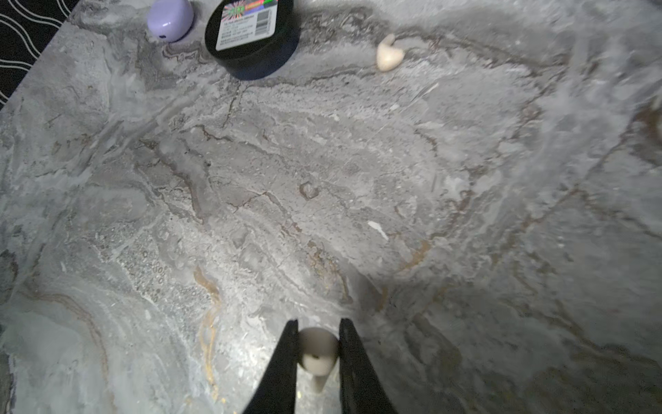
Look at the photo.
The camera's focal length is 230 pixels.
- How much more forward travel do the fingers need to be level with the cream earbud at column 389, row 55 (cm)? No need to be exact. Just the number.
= 13
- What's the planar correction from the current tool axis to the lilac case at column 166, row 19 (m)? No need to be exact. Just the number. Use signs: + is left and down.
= (0.16, -0.14)
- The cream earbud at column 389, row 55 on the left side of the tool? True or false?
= False
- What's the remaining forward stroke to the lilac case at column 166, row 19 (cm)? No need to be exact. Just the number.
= 22
